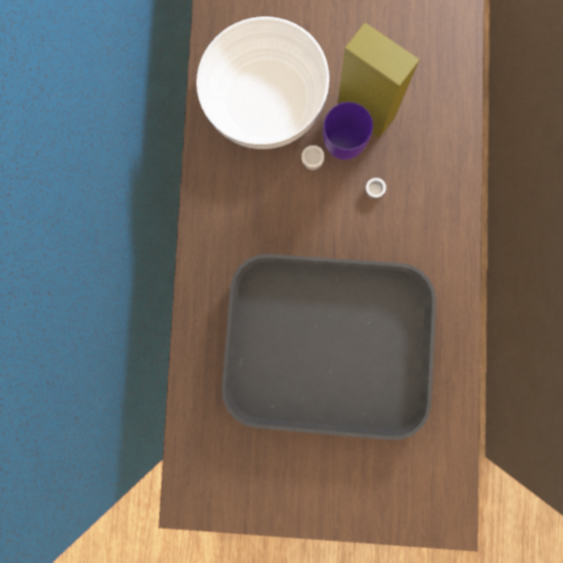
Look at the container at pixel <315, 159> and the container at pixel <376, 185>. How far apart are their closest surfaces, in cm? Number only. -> 10
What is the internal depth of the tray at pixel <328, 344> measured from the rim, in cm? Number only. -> 6
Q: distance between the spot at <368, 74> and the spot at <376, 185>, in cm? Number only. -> 23
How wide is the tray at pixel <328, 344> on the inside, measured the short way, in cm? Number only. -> 31
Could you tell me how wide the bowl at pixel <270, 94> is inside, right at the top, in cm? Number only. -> 24
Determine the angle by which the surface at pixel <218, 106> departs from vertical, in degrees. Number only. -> 47
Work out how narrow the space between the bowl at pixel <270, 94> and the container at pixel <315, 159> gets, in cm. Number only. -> 3
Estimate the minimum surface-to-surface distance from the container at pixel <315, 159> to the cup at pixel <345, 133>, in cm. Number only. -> 1
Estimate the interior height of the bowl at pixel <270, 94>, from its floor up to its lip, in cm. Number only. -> 8
